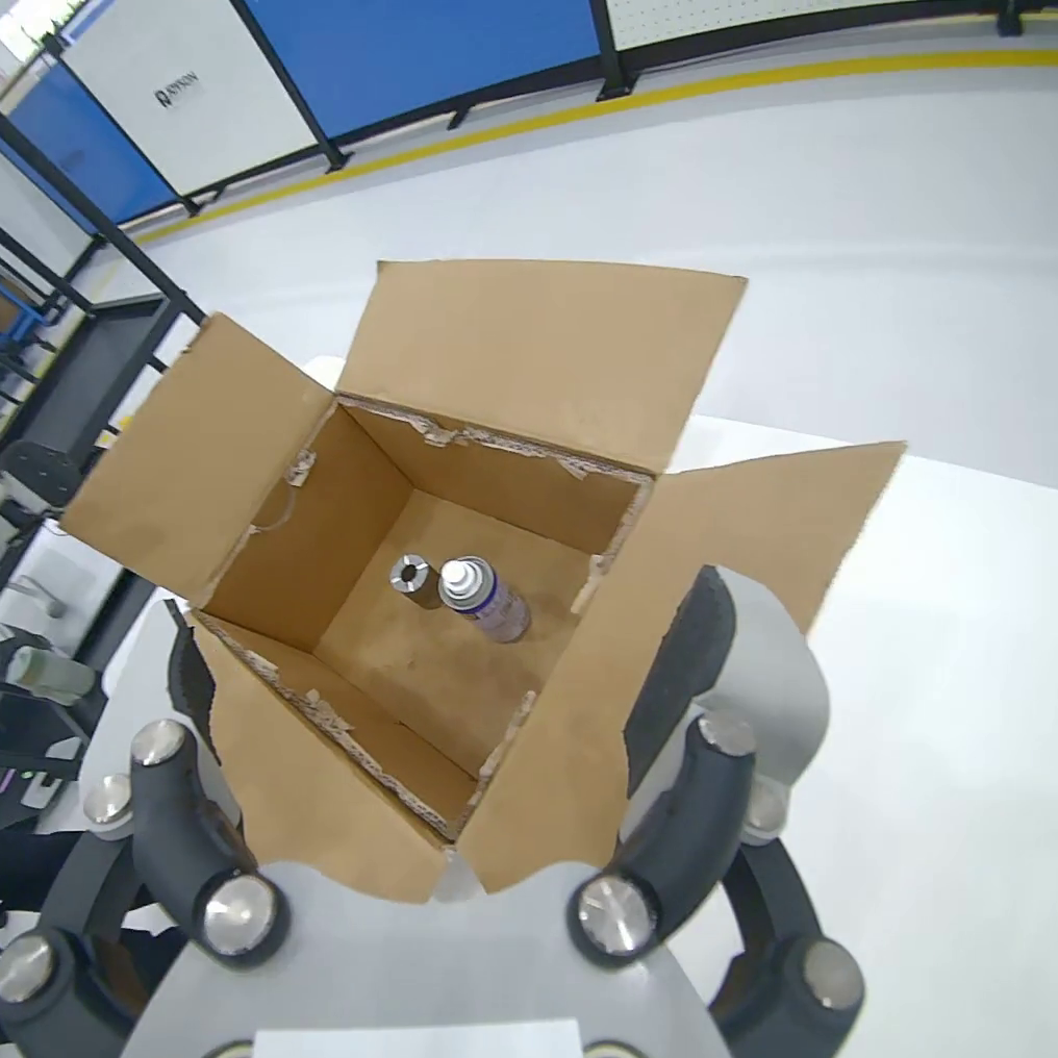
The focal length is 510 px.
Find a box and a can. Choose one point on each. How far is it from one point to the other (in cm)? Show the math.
Box: pixel (505, 413), depth ≈ 34.0 cm
Can: pixel (473, 589), depth ≈ 36.9 cm
Offset in the image plane ≈ 12.3 cm
Depth offset = 36.9 - 34.0 = 2.9 cm
Straight-line distance = √(offset in the image plane² + depth offset²) = √(12.3² + 2.9²) = 12.6 cm
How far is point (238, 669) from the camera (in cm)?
35.5
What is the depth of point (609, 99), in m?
1.87
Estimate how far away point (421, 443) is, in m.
0.43
